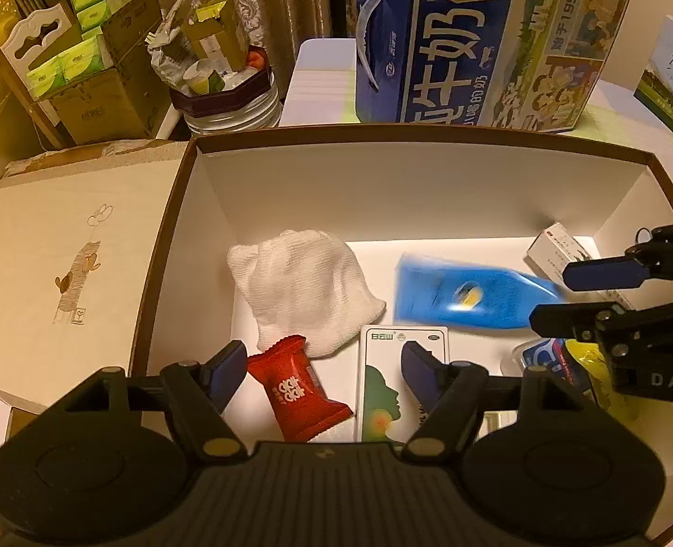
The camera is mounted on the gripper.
I'd like the distance from the camera to the point at [236, 238].
The camera is separated from the point at [236, 238] by 26.4 cm.
The point at [603, 253] is it farther from camera than the point at [403, 56]? (Y/N)
Y
What distance is the point at [268, 216] from the camera at?
In camera coordinates, the point at [268, 216] has a depth of 24.3 cm.
Which of these two is further from the camera: the point at [78, 350], the point at [167, 174]?
When the point at [78, 350] and the point at [167, 174] are compared by camera distance, the farther is the point at [167, 174].
Checking: how far is the point at [496, 176] from my camera right now?
From the look of it, the point at [496, 176] is 21.1 cm from the camera.
Could you tell me how far apart the point at [603, 253] and the point at [268, 216] really are?
Measured in 3D, the distance from the point at [603, 253] to the point at [268, 216] is 30.5 cm.
